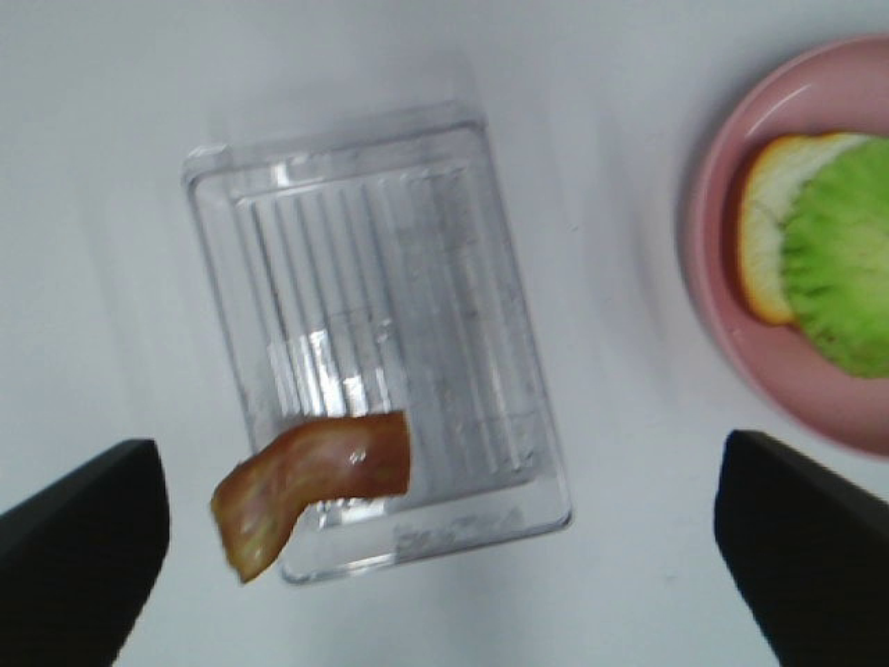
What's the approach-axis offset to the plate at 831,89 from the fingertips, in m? 0.257
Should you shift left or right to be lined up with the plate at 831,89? right
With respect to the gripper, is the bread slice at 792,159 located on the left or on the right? right
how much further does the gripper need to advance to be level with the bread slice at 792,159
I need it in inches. 9.2
